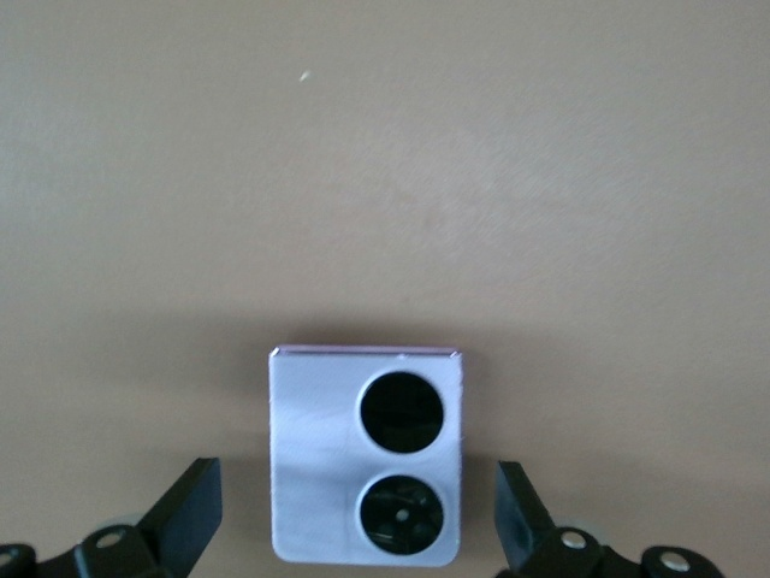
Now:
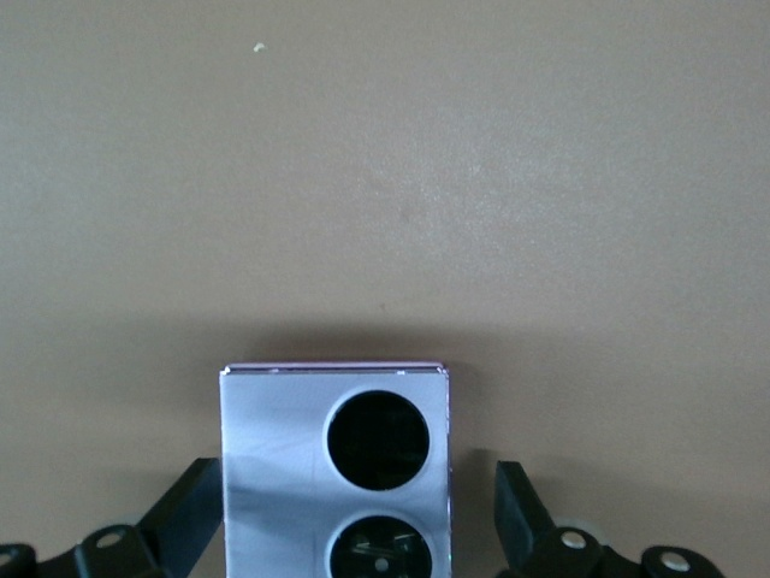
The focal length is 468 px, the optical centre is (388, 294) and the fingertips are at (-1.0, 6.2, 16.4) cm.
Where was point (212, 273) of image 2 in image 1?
[260, 270]
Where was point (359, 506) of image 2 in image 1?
[384, 467]
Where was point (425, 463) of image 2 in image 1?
[440, 432]
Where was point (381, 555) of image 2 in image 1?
[403, 506]
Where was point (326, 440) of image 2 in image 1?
[358, 411]
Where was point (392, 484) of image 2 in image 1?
[412, 449]
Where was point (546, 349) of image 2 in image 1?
[544, 341]
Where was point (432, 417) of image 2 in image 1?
[447, 394]
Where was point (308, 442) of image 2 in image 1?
[343, 413]
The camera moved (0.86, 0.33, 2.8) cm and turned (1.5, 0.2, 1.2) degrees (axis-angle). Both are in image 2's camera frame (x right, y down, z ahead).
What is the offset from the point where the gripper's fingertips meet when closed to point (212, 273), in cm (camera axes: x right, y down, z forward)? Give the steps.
Same point in image 1: (260, 270)
Lens distortion: small
Corrected for the turn = (260, 270) rotated by (-1.5, -0.2, -1.2) degrees = (258, 285)
Disparity in x = 258 - 212 = 46 px
Pixels from centre = 258 - 388 = -130 px
Depth = (focal length × move right - pixels from centre × move ahead) / disparity = (468 × 0.86 - (-130) × 2.8) / 46 = (402.48 - (-364)) / 46 = 766.48 / 46 = 16.7 cm
Right of the camera = (x - centre x) × depth / focal length = (212 - 388) × 16.7 / 468 = -6.3 cm
Down from the camera = (y - centre y) × depth / focal length = (273 - 294) × 16.7 / 468 = -0.7 cm
From the fingertips = (right, down, depth) - fingertips = (-6.3, -0.7, 16.7) - (-1.0, 6.2, 16.4) = (-5.3, -6.9, 0.3) cm
Between the fingers? no
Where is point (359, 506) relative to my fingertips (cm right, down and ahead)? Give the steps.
Same point in image 1: (384, 467)
Lens distortion: small
Corrected for the turn = (384, 467) rotated by (-1.5, -0.2, -1.2) degrees = (386, 481)
Disparity in x = 386 - 359 = 27 px
Pixels from centre = 386 - 388 = -2 px
Depth = (focal length × move right - pixels from centre × move ahead) / disparity = (468 × 0.86 - (-2) × 2.8) / 27 = (402.48 - (-5.6)) / 27 = 408.08 / 27 = 15.1 cm
Right of the camera = (x - centre x) × depth / focal length = (359 - 388) × 15.1 / 468 = -0.9 cm
Down from the camera = (y - centre y) × depth / focal length = (506 - 294) × 15.1 / 468 = 6.8 cm
From the fingertips = (right, down, depth) - fingertips = (-0.9, 6.8, 15.1) - (-1.0, 6.2, 16.4) = (0.1, 0.6, -1.3) cm
Between the fingers? yes
